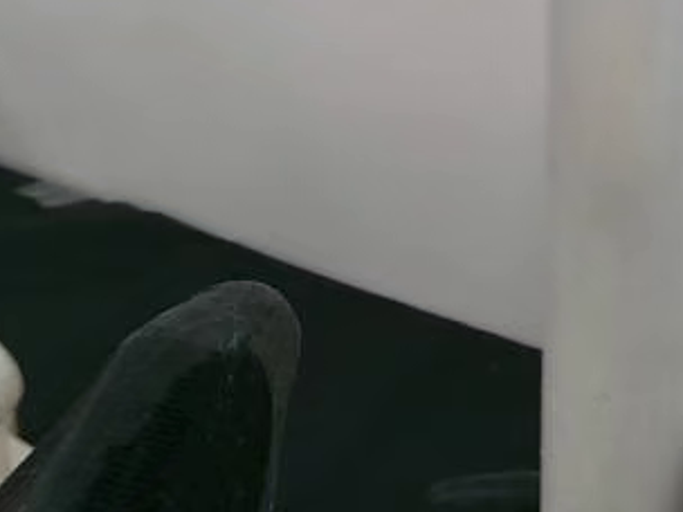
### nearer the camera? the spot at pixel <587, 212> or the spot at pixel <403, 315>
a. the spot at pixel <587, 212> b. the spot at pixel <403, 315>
a

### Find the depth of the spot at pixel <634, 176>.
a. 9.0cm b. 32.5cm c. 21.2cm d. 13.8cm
d

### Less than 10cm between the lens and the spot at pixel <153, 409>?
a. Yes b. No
a

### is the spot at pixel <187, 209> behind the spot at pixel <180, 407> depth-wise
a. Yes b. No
a

